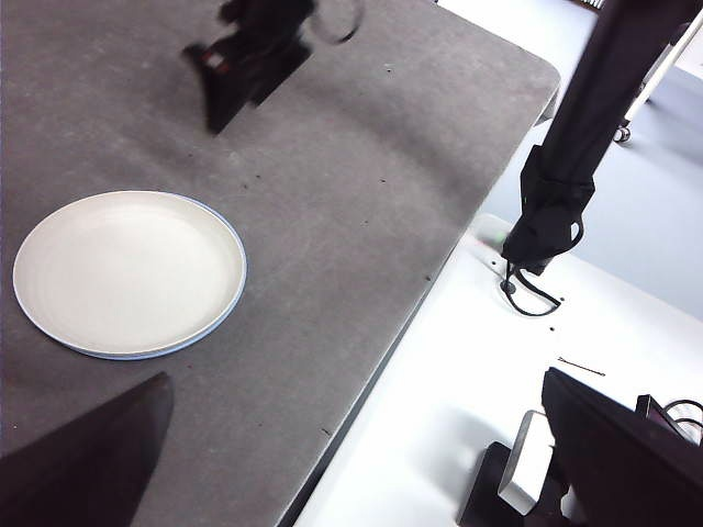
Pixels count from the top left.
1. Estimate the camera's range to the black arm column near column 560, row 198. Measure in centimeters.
52.2
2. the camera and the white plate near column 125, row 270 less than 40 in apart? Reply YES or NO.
YES
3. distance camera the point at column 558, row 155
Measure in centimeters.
50.8
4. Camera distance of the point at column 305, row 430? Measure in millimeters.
457
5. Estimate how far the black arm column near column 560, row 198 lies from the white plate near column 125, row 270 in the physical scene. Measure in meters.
0.455
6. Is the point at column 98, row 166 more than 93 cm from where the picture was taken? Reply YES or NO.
NO
